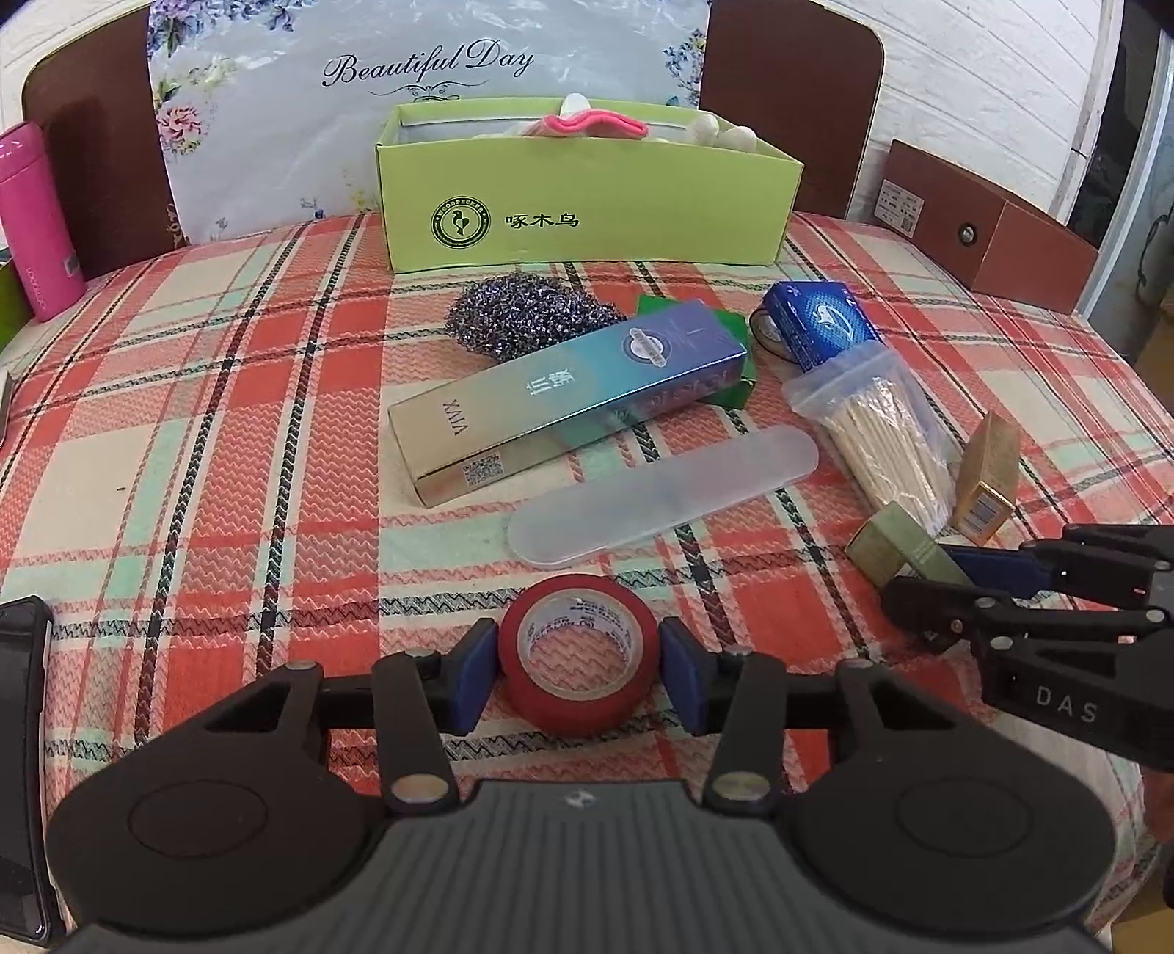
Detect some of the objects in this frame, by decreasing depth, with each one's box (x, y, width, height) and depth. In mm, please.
small brown box: [875, 140, 223, 173], 377 mm
light green box: [376, 98, 427, 174], 283 mm
blue packet: [763, 281, 117, 90], 254 mm
small brown box: [952, 412, 69, 133], 204 mm
blue gradient toothpaste box: [388, 302, 359, 204], 198 mm

